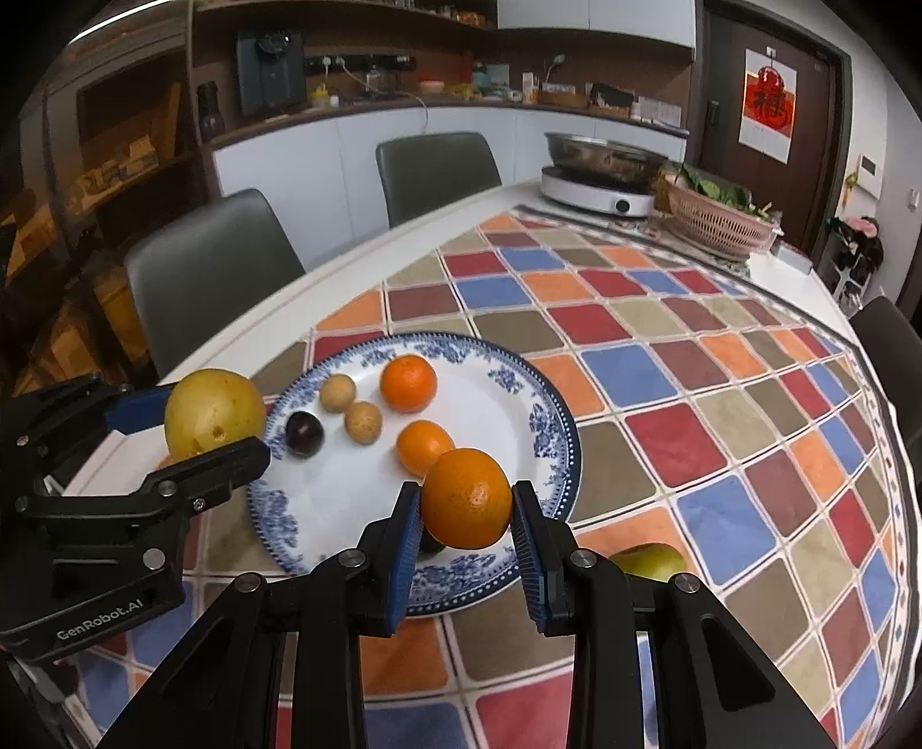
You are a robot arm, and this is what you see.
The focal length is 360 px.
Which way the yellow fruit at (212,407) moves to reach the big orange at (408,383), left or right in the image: right.
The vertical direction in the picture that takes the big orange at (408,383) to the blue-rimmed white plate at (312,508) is down.
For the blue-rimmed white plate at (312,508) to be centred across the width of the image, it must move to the right.
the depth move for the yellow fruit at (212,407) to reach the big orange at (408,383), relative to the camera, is farther
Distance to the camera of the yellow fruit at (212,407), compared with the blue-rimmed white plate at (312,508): closer.
